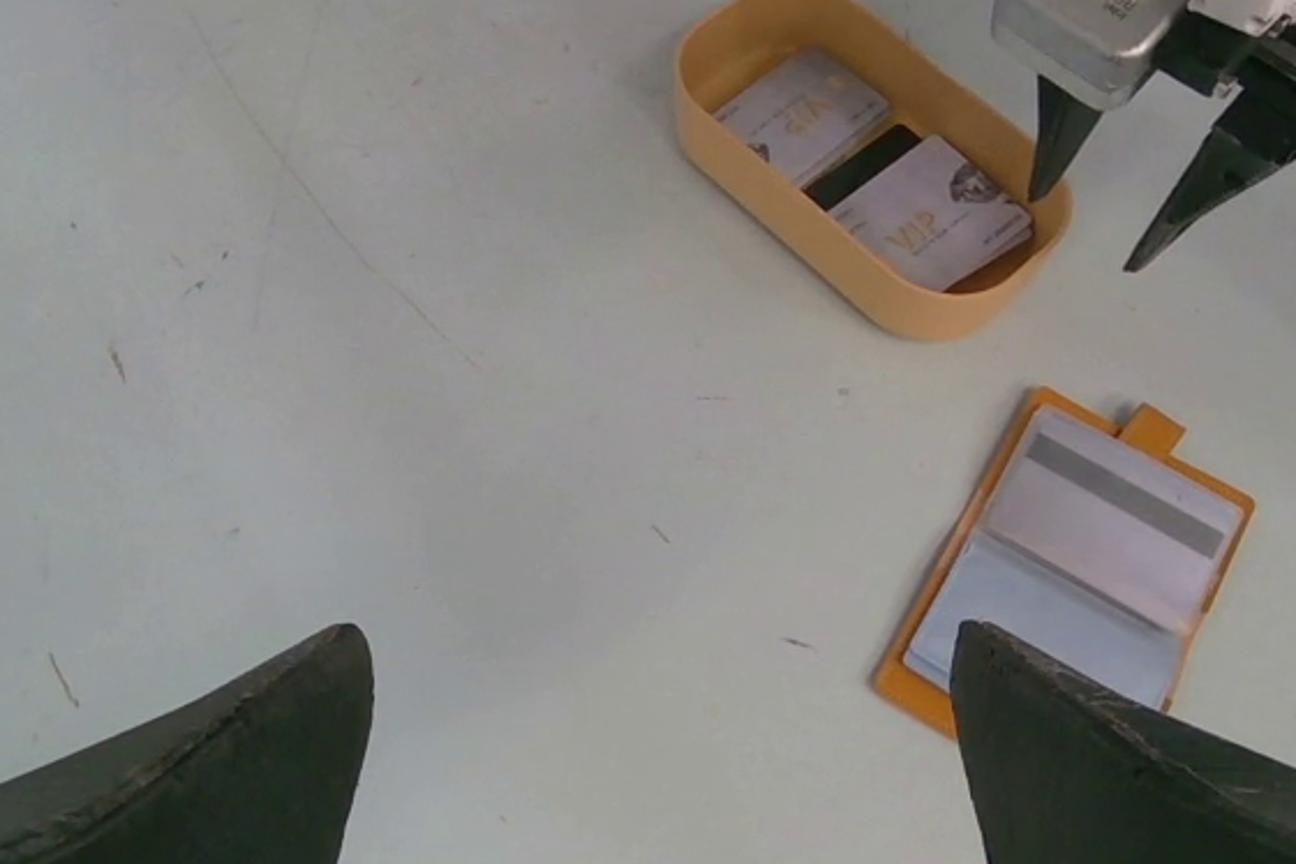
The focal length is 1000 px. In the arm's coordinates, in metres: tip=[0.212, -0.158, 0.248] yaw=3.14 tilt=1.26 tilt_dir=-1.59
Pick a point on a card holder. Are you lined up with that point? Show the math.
Card holder: at (791, 17)
Spot straight below the gripper: (648, 810)
Gap right in the picture: about 0.070 m
Gap up in the picture: about 0.374 m
Picture right, in the arm's axes = (cos(yaw), sin(yaw)) = (cos(3.14), sin(3.14)) = (-1.000, 0.002)
Picture up, in the arm's axes = (-sin(yaw), cos(yaw)) = (-0.002, -1.000)
Move = gap right * picture right + gap up * picture up = 0.070 * (-1.000, 0.002) + 0.374 * (-0.002, -1.000) = (-0.071, -0.374) m
Target = tip + move = (0.212, -0.158) + (-0.071, -0.374) = (0.141, -0.532) m
Distance to move = sqrt((-0.071)^2 + (-0.374)^2) = 0.381 m
Lined up (within 0.02 m)? 0.381 >= 0.02, so no
